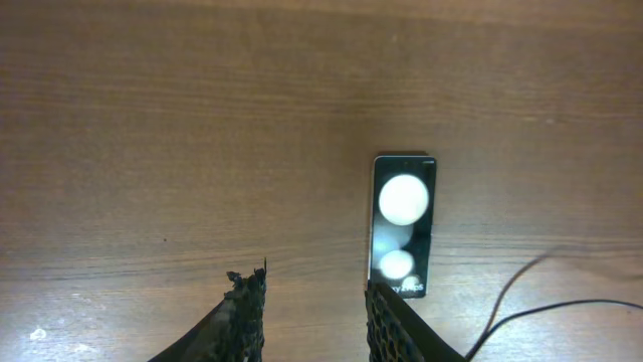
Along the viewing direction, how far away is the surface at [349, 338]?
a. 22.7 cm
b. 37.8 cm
b. 37.8 cm
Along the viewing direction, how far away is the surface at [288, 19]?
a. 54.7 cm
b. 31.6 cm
b. 31.6 cm
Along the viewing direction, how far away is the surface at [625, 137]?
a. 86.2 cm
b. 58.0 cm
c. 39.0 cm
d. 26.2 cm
c. 39.0 cm
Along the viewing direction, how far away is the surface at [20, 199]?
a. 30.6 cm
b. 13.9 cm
a. 30.6 cm
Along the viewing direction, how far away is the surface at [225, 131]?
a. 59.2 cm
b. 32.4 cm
b. 32.4 cm
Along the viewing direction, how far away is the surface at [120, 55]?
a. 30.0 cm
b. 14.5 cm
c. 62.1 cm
a. 30.0 cm
